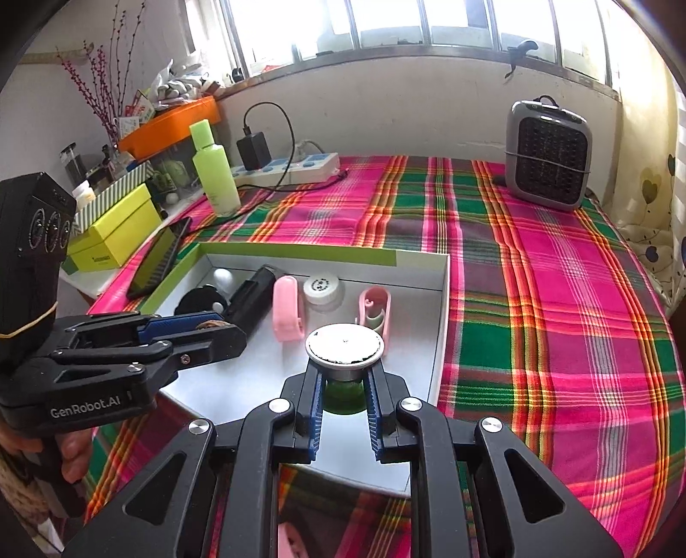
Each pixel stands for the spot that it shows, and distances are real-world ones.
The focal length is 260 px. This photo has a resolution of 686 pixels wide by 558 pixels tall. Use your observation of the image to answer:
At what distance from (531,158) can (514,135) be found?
34mm

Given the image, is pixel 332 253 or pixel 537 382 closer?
pixel 537 382

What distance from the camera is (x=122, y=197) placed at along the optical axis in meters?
0.361

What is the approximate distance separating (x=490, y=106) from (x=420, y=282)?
447 millimetres

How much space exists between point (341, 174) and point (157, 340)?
36.0 cm

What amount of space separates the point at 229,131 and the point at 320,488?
75.1cm

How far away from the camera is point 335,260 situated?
205 millimetres

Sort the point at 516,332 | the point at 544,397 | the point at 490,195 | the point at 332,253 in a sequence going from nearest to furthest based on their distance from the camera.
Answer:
the point at 544,397 → the point at 516,332 → the point at 332,253 → the point at 490,195

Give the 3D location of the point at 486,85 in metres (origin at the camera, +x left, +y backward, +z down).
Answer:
(-0.275, -0.330, -0.383)

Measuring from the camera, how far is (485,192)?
0.296 m

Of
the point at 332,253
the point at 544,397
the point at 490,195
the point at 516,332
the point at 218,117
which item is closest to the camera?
the point at 544,397

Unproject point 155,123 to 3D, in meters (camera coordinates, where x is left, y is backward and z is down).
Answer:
(0.394, -0.374, -0.350)

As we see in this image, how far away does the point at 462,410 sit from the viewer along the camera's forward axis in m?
0.128

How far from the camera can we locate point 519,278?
0.608ft

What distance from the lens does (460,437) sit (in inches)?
2.58

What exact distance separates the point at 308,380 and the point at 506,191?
353 millimetres

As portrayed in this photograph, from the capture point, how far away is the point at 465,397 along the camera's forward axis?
0.437ft

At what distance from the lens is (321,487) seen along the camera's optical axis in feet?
0.365

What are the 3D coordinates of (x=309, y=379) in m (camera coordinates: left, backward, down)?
(0.012, -0.095, 0.034)

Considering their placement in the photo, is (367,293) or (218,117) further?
(218,117)

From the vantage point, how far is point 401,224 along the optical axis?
264mm

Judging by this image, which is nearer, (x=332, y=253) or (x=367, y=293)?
(x=367, y=293)

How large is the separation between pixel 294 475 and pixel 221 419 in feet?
0.208
